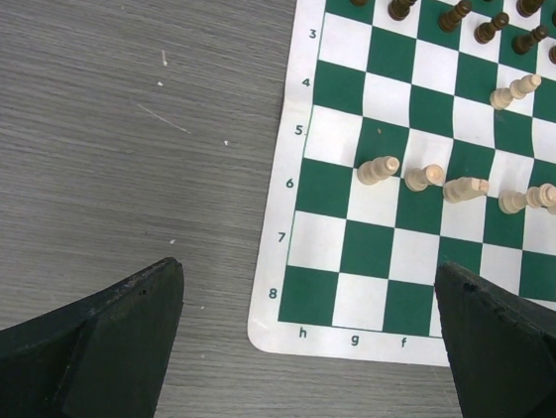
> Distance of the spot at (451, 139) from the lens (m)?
approx. 0.316 m
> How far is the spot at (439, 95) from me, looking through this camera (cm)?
approx. 31.9 cm
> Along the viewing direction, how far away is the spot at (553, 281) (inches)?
approx. 12.6 in
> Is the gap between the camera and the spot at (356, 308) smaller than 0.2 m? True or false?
false
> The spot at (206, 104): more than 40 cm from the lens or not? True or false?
false
